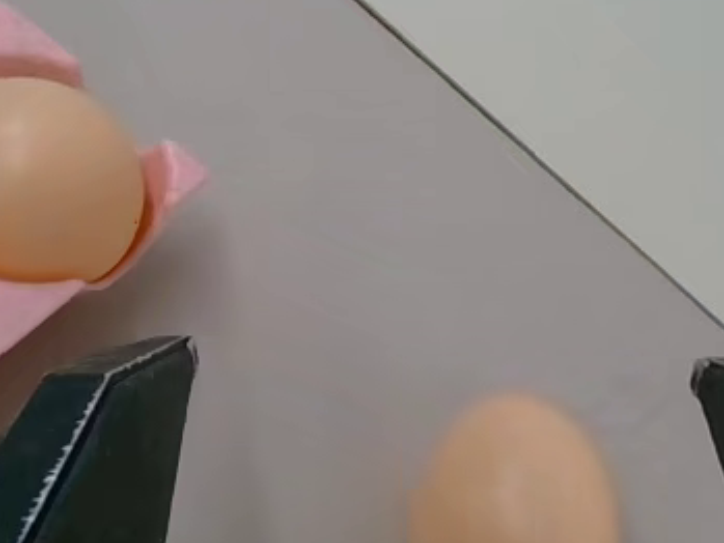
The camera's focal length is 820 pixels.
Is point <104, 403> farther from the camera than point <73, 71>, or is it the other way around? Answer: point <73, 71>
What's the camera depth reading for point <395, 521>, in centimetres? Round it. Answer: 16cm
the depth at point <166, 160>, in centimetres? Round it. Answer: 16cm
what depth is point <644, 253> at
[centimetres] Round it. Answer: 23cm
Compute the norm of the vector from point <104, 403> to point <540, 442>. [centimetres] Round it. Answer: 9cm
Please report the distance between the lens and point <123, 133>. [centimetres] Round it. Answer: 16cm
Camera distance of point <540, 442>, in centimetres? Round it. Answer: 15cm
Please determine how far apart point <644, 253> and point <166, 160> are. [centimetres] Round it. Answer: 13cm
